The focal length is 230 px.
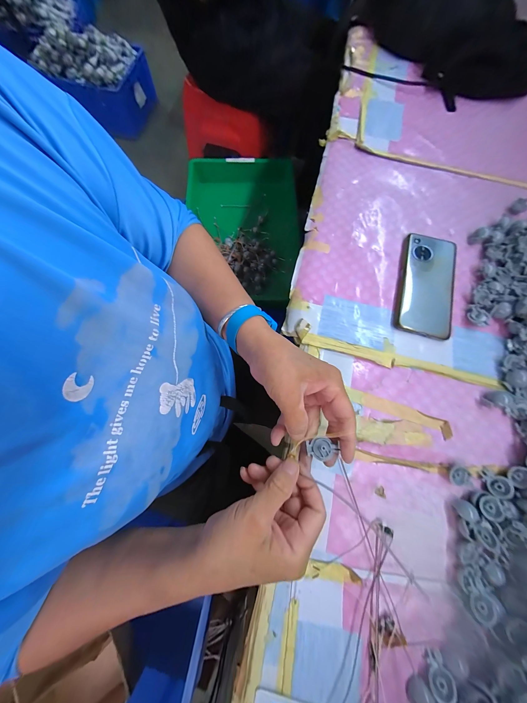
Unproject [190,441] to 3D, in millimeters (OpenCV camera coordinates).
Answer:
(-93, 115, 298)

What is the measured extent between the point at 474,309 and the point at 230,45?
3.014ft

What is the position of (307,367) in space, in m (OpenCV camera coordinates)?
(0.044, 0.016, 0.236)

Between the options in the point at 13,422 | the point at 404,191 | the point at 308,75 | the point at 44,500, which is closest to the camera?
the point at 13,422

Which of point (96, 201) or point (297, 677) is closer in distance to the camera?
point (96, 201)

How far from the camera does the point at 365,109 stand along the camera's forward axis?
1.495ft

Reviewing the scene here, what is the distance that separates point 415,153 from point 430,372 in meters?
0.409

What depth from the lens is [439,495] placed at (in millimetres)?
286

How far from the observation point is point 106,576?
223 millimetres

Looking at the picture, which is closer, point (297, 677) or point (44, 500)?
point (44, 500)

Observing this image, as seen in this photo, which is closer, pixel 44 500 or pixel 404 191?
pixel 44 500

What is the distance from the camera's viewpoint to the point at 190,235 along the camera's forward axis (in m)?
0.309

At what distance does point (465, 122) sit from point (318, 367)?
0.606 m

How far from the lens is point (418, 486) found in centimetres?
29.0

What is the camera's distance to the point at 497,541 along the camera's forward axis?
258 mm

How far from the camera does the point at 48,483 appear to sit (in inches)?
6.41

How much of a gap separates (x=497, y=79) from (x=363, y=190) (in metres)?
0.368

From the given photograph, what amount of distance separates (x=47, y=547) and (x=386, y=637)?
333 mm

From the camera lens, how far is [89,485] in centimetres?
19.0

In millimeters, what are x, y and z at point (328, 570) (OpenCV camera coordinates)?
(73, 247, 263)

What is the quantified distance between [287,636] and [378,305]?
41.1 cm

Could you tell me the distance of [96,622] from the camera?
0.216m

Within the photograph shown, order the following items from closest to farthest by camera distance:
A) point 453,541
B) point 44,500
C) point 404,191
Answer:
point 44,500 < point 453,541 < point 404,191
